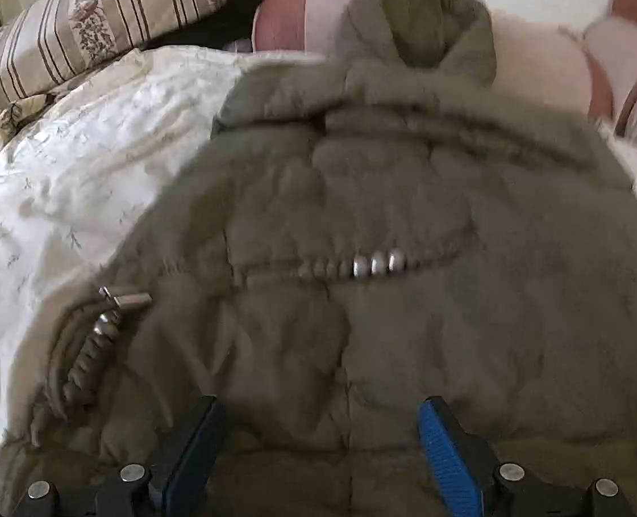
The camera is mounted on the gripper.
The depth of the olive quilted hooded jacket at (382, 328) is 5.5 inches.
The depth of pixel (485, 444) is 3.0 inches.
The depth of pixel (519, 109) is 12.0 inches.
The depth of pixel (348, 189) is 8.7 inches.
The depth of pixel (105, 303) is 5.2 inches.
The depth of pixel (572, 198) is 10.0 inches.
